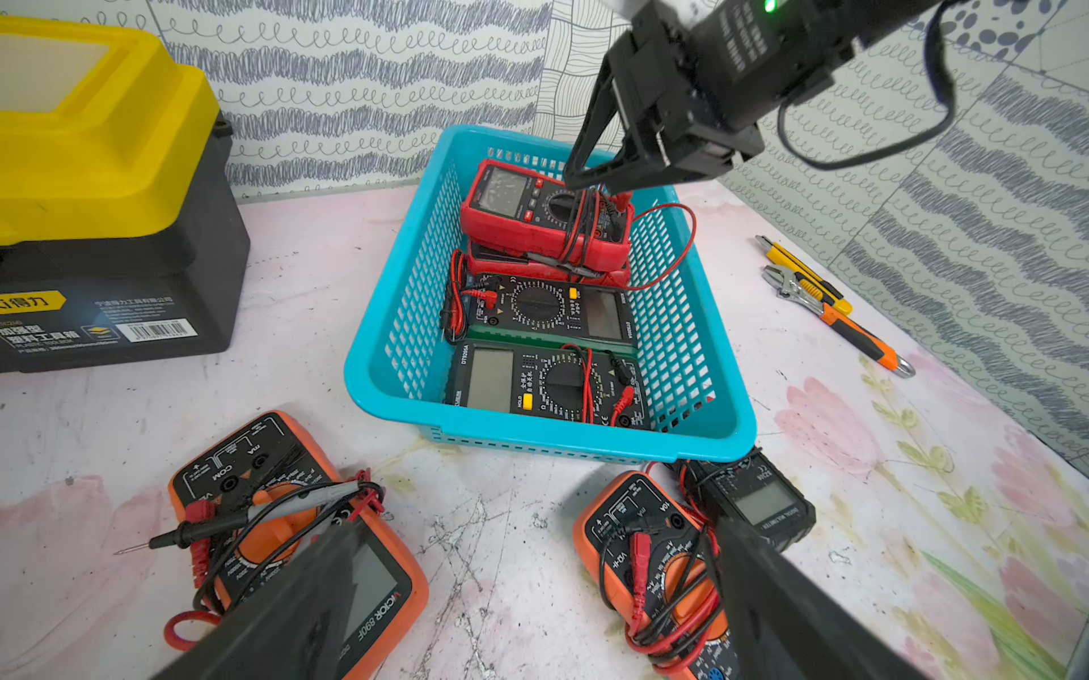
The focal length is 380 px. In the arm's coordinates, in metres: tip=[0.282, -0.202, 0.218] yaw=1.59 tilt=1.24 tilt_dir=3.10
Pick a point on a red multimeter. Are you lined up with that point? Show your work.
Red multimeter: pixel (531, 212)
Spot straight below the gripper: (490, 652)
Offset right in the image ≈ 0.010 m
Offset up in the image ≈ 0.314 m
Image right, in the arm's axes = (cos(yaw), sin(yaw)) = (cos(1.59), sin(1.59)) = (-0.019, 1.000)
Image up, in the arm's axes = (-sin(yaw), cos(yaw)) = (-1.000, -0.019)
Move = offset right × image right + offset up × image up = 0.010 × (-0.019, 1.000) + 0.314 × (-1.000, -0.019) = (-0.314, 0.004) m
Goal = tip + move = (0.282, -0.202) + (-0.314, 0.004) = (-0.032, -0.198) m
Length of the move = √((-0.314)² + 0.004²) = 0.314 m
Lined up (within 0.02 m)? 0.314 ≥ 0.02, so no
